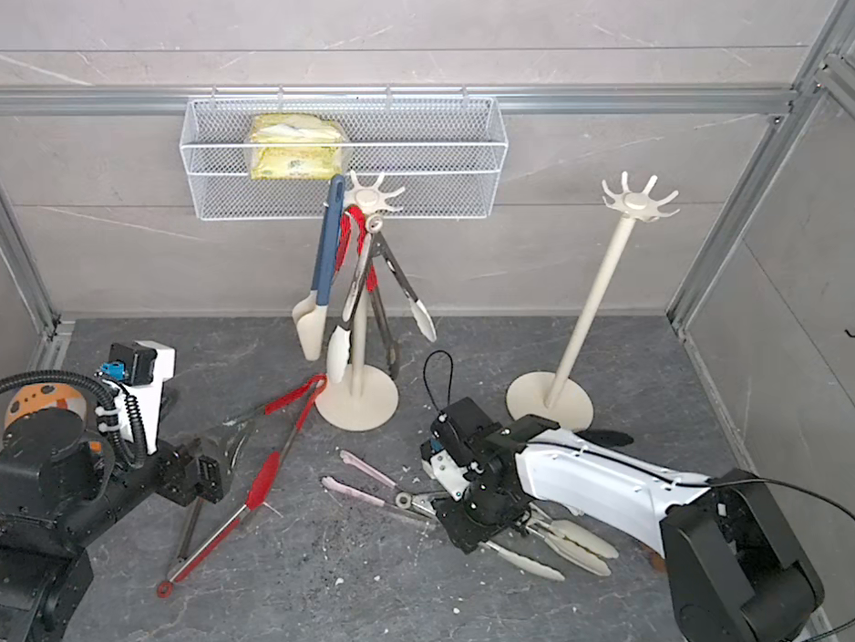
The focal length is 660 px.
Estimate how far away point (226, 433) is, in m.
0.585
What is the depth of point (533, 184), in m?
1.053
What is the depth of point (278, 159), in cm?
87.3
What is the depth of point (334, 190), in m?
0.793
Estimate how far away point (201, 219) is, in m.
0.967
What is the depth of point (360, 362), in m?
1.037
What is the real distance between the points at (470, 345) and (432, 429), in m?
0.426
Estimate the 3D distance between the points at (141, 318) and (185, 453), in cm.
73.8
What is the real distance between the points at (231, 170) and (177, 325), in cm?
41.2
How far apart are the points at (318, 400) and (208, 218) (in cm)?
34.3
